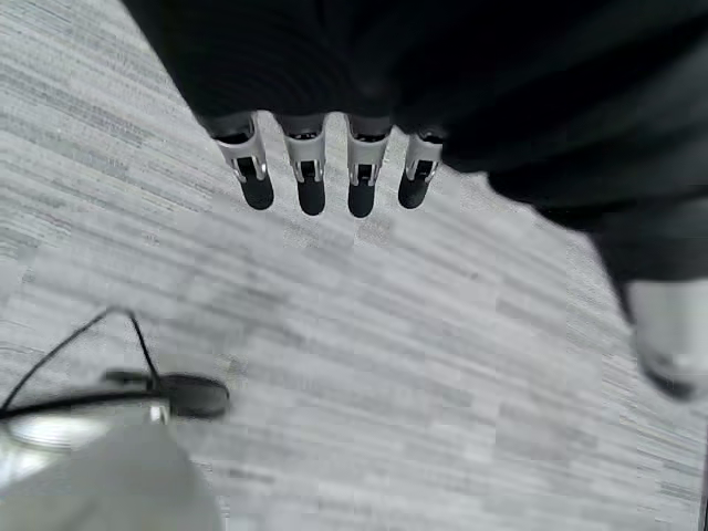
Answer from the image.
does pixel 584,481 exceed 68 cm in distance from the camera Yep
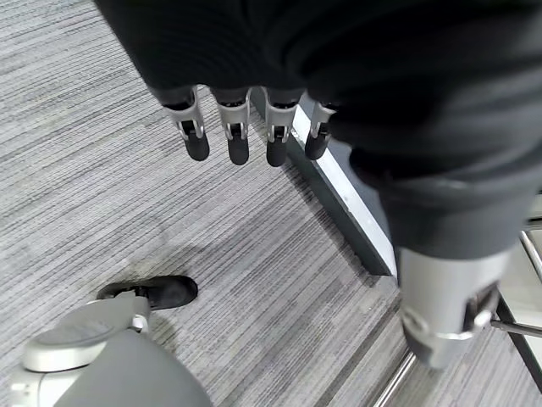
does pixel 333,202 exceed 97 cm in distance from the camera Nope
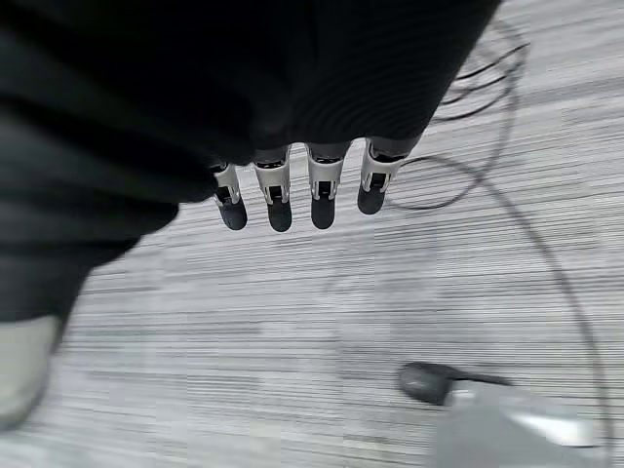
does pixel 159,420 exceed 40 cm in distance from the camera Yep
